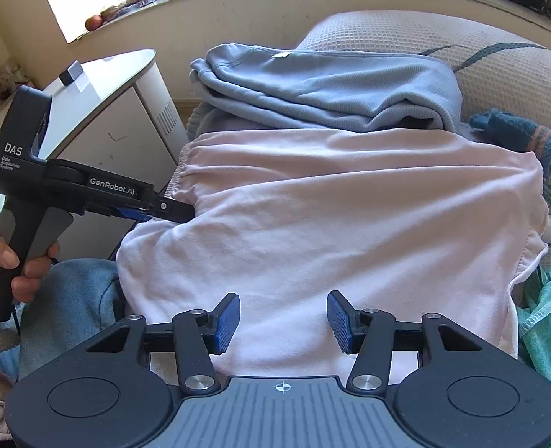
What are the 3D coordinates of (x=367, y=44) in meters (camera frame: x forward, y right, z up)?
(0.337, 0.128, 0.258)

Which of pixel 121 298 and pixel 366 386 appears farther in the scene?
pixel 121 298

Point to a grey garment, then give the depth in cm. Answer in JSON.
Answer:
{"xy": [322, 87], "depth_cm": 27.7}

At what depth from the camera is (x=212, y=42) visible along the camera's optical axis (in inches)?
29.99

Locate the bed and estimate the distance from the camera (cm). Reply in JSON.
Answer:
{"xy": [494, 91], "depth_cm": 26.3}

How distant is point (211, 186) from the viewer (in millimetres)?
246

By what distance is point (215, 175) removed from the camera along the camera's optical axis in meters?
0.249

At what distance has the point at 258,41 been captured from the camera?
0.714 m

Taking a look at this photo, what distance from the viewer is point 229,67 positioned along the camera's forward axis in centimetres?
31.6

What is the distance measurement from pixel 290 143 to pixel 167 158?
0.402 metres

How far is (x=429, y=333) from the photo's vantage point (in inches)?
2.83

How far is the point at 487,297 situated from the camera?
142 millimetres

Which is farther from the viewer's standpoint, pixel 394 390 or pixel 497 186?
pixel 497 186

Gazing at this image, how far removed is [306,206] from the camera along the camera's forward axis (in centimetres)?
20.5

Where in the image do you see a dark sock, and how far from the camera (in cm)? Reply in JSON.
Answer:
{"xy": [520, 134], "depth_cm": 20.3}

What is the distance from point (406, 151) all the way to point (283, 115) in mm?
131

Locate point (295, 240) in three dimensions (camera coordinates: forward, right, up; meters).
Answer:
(0.200, 0.014, -0.012)

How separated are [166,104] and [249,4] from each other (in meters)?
0.397

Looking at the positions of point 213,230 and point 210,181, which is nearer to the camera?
point 213,230

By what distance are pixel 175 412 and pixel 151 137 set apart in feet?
1.797
